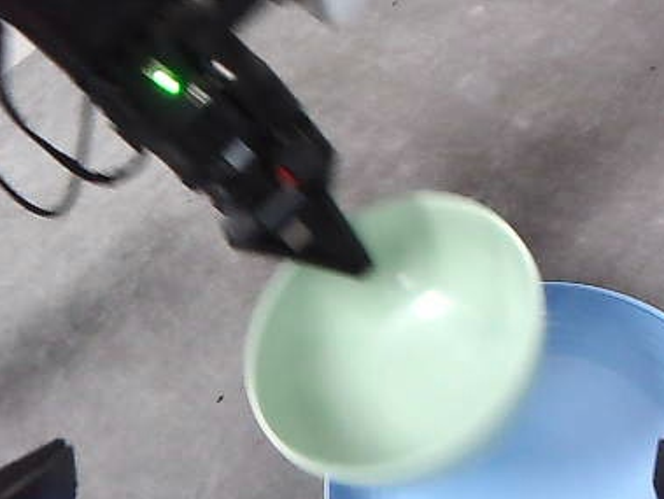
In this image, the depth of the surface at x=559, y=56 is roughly 55.0 centimeters.
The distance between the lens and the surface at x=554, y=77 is 54.0 centimeters.
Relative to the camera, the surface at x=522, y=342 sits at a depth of 33.3 centimeters.
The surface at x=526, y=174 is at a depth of 49.6 centimeters.
